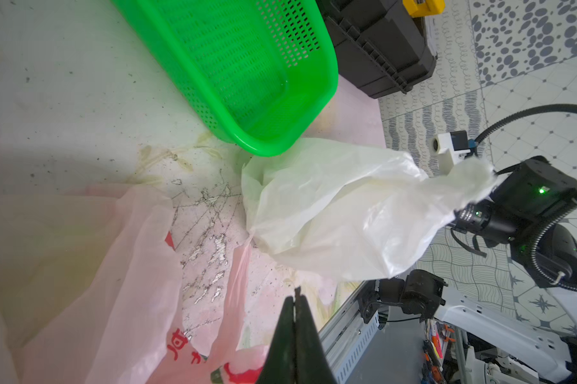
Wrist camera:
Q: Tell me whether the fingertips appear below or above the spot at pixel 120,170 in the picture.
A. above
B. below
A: B
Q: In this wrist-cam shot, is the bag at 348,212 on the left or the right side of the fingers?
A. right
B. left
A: A
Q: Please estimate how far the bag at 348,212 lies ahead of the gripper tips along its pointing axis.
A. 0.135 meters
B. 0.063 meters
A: A
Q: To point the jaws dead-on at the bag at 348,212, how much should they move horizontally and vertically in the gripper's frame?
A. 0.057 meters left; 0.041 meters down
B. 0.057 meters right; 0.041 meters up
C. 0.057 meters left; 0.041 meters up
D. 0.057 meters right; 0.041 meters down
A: D
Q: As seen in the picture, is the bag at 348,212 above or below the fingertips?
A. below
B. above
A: B
